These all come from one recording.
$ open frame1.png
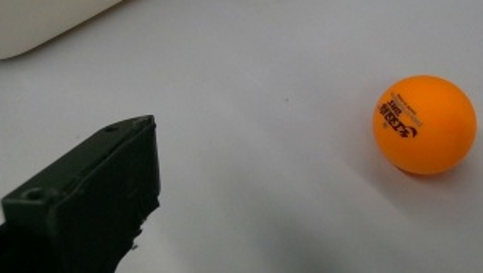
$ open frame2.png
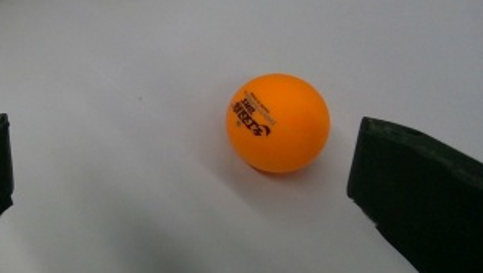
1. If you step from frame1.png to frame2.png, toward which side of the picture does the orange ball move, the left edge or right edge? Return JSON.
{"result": "left edge"}
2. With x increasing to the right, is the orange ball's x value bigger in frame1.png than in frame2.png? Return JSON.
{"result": "yes"}
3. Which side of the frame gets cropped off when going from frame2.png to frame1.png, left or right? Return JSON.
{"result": "right"}
